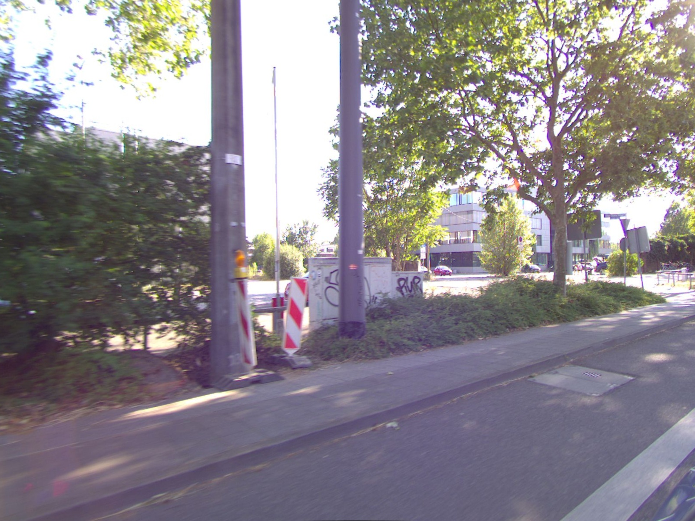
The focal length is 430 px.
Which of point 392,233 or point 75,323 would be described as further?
point 392,233

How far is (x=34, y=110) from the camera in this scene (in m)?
4.17

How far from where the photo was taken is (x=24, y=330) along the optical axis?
4783 mm

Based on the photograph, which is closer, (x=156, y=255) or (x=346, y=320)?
(x=156, y=255)

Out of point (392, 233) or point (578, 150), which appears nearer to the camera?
point (578, 150)

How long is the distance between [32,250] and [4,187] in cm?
67

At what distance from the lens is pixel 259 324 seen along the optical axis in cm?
709

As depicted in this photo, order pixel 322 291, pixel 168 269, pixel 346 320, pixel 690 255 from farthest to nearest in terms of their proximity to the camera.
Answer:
pixel 690 255 > pixel 322 291 > pixel 346 320 > pixel 168 269

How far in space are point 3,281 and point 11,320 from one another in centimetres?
101

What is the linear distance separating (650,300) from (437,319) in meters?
9.81

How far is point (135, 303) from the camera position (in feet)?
19.6

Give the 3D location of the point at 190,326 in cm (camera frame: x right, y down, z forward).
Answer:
(-244, 99, 679)

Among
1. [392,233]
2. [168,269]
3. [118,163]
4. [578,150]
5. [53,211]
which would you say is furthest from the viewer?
[392,233]

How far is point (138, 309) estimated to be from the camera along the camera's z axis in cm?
599

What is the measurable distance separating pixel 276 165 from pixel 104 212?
13.1ft

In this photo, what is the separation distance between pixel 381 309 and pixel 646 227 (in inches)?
546

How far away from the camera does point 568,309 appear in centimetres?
1080

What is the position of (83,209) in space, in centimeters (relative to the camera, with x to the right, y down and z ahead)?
(-293, -55, 486)

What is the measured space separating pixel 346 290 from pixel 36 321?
410cm

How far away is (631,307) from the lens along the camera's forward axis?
12709mm

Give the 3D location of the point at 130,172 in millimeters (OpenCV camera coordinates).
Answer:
(-2739, -1075, 5519)

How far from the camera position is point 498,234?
165ft

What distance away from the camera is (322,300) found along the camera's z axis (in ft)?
28.5
